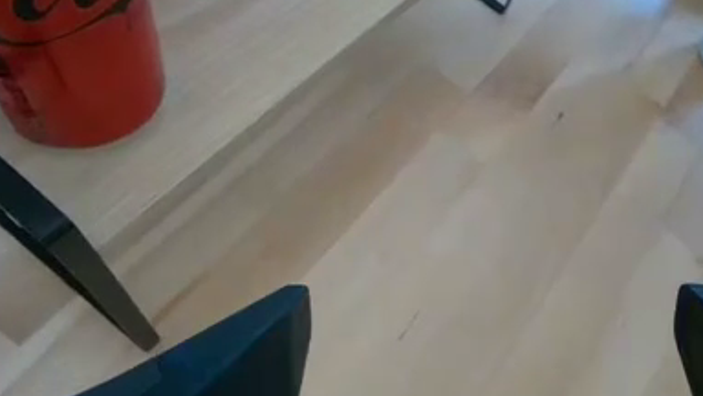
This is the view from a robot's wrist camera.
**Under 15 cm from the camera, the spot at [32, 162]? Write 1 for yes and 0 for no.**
0

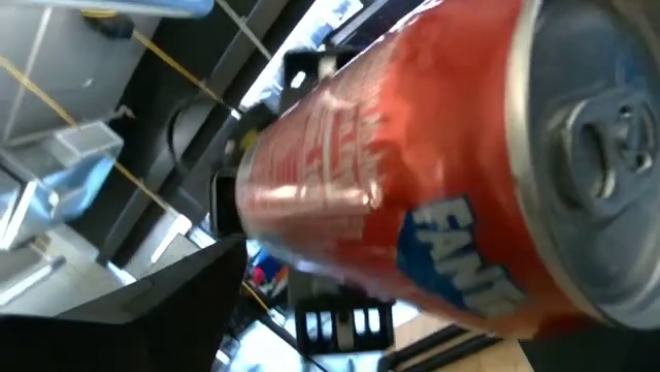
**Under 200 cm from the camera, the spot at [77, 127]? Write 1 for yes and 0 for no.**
0

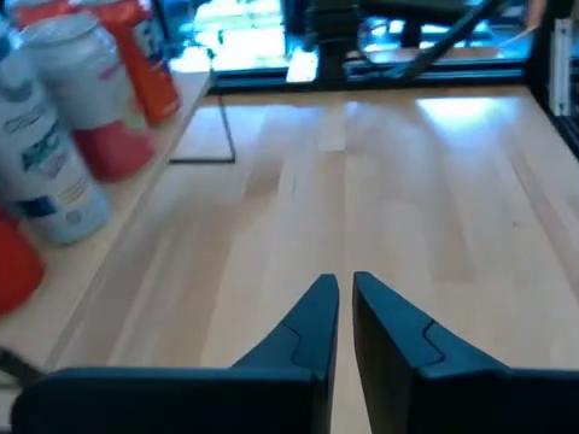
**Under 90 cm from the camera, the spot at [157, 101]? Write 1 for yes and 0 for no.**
1

